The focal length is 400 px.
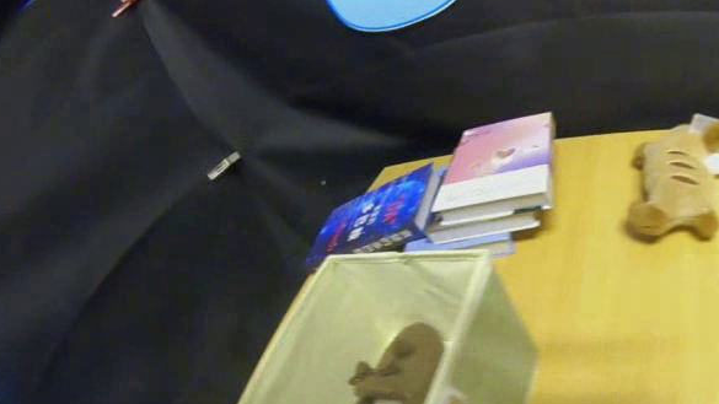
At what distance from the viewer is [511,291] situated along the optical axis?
1.512 ft

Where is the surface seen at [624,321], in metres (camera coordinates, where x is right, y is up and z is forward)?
(0.269, -0.137, 0.331)

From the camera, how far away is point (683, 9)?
1.503ft

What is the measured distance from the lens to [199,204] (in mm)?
1064

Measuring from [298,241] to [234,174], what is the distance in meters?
0.314

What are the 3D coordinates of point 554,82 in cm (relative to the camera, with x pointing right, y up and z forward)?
(34.8, 28.2, 69.1)

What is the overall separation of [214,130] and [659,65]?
107.7cm

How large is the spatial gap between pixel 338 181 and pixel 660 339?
96.9 cm

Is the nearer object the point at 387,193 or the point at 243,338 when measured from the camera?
the point at 387,193

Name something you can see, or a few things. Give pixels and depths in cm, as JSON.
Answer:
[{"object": "translucent pale green storage box", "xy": [484, 375], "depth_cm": 26.2}, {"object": "blue book", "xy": [374, 217], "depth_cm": 69.5}, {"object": "wooden table", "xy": [699, 339], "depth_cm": 25.8}, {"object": "tan plush toy", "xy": [679, 182], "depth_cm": 37.5}]

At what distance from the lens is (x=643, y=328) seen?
1.018ft

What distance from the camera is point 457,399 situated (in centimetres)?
23.0

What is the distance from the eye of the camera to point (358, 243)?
665 mm

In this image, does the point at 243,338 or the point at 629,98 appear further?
the point at 243,338

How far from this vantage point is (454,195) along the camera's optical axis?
535 mm

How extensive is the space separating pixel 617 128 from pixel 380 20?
1.793 ft

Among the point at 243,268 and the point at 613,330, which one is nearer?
the point at 613,330

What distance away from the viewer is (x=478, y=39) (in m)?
0.710
